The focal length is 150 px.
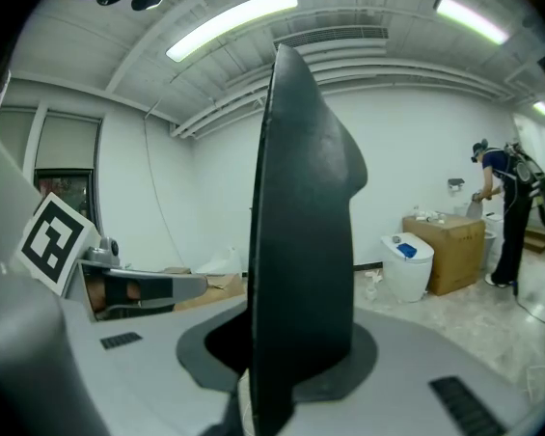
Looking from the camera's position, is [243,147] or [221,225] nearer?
[243,147]

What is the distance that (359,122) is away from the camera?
1.479 metres

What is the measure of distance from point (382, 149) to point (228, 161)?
213.9 centimetres

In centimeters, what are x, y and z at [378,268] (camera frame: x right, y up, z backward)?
(138.4, -66.2, -157.6)

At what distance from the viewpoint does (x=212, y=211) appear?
229.4 cm

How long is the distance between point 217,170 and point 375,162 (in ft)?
7.355

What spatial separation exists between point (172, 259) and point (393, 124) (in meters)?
3.412

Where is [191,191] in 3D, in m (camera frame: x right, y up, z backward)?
(-1.350, 0.444, -2.259)

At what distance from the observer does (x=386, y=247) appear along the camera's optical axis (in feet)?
3.996

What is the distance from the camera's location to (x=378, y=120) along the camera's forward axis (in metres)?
1.386

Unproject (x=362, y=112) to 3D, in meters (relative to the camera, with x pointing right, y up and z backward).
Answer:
(1.127, 1.369, -1.443)

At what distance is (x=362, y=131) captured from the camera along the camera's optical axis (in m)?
1.484

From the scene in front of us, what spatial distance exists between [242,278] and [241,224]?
864 millimetres

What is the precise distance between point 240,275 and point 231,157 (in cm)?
173.9

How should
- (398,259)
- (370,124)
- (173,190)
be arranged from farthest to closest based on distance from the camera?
(173,190) → (370,124) → (398,259)

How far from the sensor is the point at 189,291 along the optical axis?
0.133 metres

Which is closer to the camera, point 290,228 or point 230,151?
point 290,228

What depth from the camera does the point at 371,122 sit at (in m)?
1.421

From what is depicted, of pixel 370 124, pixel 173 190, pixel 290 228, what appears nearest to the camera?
pixel 290 228

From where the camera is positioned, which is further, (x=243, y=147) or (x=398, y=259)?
(x=243, y=147)

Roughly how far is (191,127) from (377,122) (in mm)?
2669

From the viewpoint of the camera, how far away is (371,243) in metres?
1.616

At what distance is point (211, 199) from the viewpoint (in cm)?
227.5
